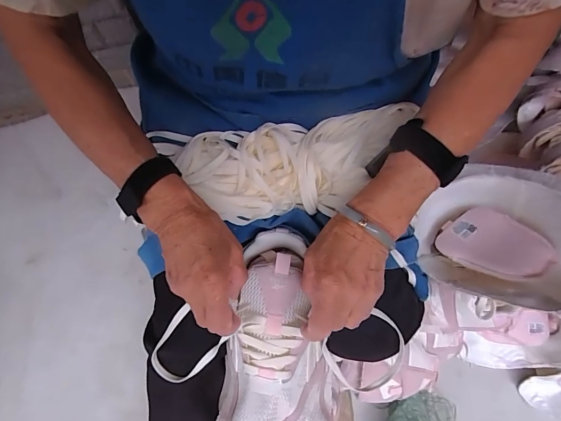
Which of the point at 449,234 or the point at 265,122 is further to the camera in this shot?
the point at 449,234

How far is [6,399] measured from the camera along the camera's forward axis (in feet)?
2.26

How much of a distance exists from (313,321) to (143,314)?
0.58m

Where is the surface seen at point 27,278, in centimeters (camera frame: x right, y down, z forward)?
(-56.3, 15.1, 76.0)

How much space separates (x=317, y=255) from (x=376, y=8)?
0.683ft

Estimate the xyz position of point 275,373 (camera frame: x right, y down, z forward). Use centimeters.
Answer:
(-0.4, 15.9, 33.5)

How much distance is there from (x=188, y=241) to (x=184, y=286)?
41mm

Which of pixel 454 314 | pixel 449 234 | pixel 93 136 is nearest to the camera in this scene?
pixel 93 136

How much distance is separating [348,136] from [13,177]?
0.85m

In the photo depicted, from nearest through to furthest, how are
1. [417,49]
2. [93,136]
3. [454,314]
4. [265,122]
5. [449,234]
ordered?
[93,136]
[417,49]
[265,122]
[449,234]
[454,314]

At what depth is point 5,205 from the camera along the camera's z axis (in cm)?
80.4

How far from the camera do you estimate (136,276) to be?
778mm

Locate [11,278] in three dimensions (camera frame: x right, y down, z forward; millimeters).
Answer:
(-595, 152, 756)

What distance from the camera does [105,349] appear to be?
0.73 meters

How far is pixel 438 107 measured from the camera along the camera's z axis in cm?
29.5

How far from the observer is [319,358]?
377mm

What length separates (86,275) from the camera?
0.76 m

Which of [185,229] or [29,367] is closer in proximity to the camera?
[185,229]

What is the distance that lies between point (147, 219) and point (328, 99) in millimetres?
228

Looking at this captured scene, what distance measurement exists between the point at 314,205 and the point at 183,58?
0.676 ft

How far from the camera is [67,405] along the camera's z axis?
2.284 ft

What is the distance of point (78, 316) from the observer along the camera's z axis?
0.74 meters
